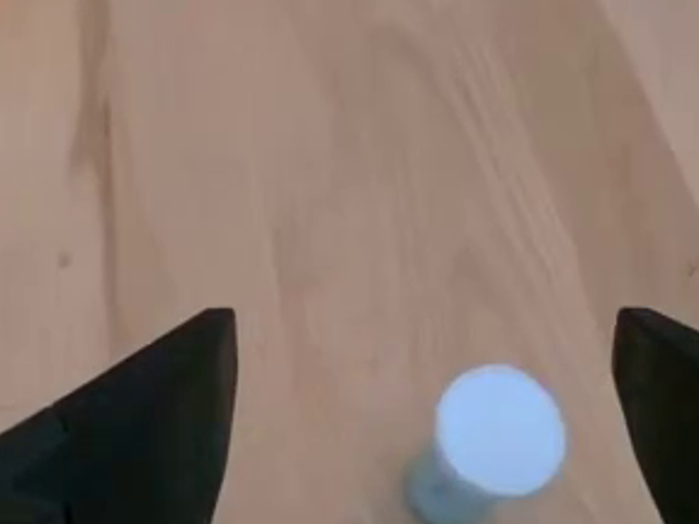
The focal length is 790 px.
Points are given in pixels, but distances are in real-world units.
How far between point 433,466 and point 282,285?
0.077 metres

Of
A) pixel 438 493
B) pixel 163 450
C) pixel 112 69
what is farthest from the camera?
pixel 112 69

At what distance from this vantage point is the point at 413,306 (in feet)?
0.775

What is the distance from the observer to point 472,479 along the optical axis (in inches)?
6.08

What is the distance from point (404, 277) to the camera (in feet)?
0.789

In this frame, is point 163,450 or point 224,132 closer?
point 163,450

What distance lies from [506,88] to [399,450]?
0.133 meters

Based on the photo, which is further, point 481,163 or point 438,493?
point 481,163

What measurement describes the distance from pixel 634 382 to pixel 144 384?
0.060 metres

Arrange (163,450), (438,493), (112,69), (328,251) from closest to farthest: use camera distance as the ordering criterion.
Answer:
1. (163,450)
2. (438,493)
3. (328,251)
4. (112,69)

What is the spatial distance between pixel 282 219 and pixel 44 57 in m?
0.104

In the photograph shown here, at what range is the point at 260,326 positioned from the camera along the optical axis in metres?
0.230

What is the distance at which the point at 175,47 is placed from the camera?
10.76 inches

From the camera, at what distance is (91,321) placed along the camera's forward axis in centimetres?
22.7

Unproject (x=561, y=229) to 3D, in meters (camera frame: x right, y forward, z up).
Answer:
(0.068, 0.252, 0.011)

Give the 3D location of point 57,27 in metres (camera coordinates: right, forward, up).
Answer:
(-0.104, 0.273, 0.083)

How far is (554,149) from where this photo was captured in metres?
0.265

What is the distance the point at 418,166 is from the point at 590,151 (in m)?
0.061

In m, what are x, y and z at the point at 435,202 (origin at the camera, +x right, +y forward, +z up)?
(0.028, 0.253, 0.019)

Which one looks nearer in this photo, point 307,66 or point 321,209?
point 321,209

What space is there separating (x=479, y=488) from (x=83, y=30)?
8.28 inches

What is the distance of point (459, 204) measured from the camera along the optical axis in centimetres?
25.3

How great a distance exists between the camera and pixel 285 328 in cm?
23.0
